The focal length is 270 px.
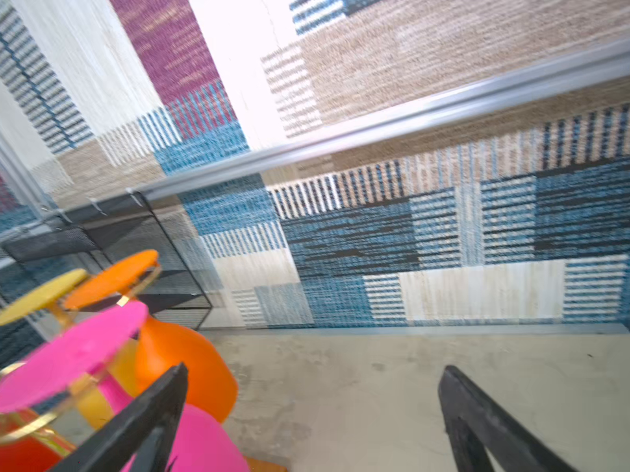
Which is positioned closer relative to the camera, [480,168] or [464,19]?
[464,19]

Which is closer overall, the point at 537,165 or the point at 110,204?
the point at 537,165

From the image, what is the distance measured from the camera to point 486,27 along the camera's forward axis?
0.318 m

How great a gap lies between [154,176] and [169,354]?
43.7 cm

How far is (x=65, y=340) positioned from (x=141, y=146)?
470mm

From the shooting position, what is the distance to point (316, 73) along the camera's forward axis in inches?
15.30

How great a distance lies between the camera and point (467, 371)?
0.425 m

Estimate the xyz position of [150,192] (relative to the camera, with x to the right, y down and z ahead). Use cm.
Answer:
(-32.1, -8.0, 51.4)

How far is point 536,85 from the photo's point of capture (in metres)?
0.268

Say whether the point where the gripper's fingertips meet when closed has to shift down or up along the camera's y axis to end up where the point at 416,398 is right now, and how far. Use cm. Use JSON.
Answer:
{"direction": "down", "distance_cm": 18.6}

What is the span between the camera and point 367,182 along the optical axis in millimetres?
453

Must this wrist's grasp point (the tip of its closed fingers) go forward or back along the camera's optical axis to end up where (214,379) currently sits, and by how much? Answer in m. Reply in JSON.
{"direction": "forward", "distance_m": 0.168}

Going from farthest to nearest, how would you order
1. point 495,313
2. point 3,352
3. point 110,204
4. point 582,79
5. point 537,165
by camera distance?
1. point 3,352
2. point 110,204
3. point 495,313
4. point 537,165
5. point 582,79

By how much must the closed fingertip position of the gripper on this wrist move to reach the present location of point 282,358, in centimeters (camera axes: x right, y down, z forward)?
(-6.8, 19.4, 47.1)

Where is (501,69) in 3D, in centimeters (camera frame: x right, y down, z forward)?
(23.5, -19.6, 33.4)

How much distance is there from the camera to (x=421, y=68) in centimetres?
35.5

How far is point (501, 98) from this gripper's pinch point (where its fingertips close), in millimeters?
328

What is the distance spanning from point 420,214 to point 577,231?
0.722ft

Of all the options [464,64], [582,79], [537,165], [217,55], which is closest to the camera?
[582,79]

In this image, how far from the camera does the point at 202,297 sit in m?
0.652

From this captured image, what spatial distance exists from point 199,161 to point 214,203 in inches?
3.33

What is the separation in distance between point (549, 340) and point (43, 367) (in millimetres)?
601

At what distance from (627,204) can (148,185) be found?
2.479 feet

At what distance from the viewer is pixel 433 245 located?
0.473 m

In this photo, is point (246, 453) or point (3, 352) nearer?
point (246, 453)

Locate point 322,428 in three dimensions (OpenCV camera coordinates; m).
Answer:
(0.012, 0.282, 0.419)

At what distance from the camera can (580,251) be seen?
0.409 m
